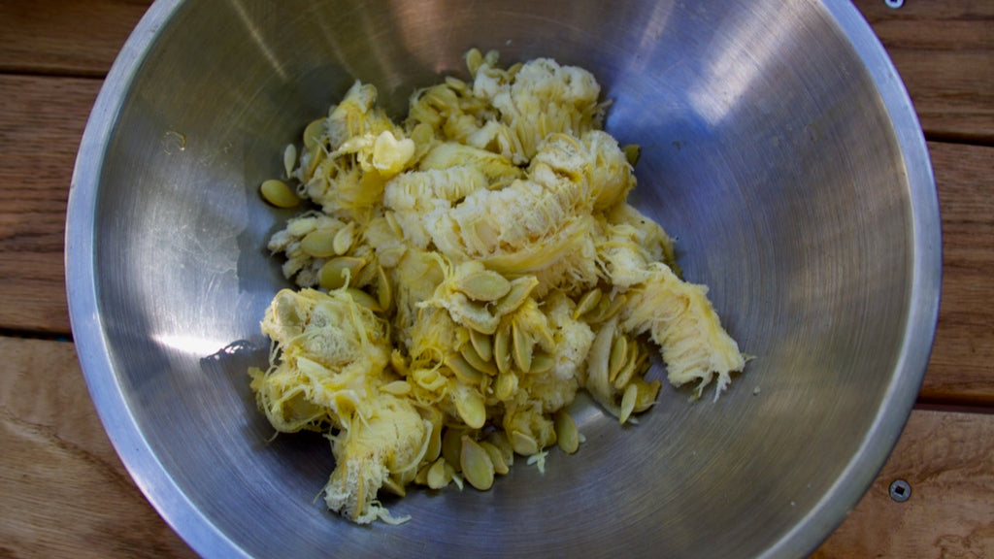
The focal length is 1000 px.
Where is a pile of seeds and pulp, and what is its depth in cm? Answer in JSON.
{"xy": [469, 284], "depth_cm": 37.0}
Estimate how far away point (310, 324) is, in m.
0.368
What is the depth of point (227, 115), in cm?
39.7
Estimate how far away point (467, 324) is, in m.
0.372
